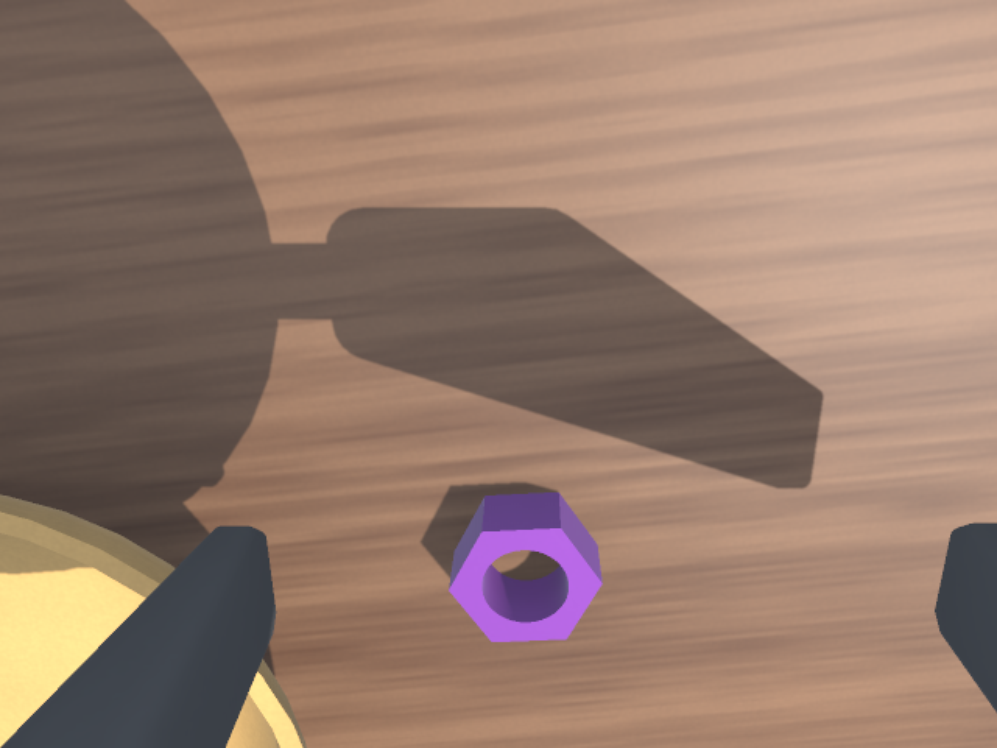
Along the tool axis, the surface at (200, 33) sits beyond the tool tip by 2.7 cm.
In this image, the nut sits on the gripper's left.
The gripper's remaining advance to be level with the nut is 2.2 cm.
From the end effector fingertips to the surface at (818, 279) it is 4.9 cm.
Aligning the TCP with the surface at (200, 33) requires a shift to the left.
The horizontal and vertical correction to target the surface at (435, 440) is 2.3 cm to the left and 0.5 cm up.
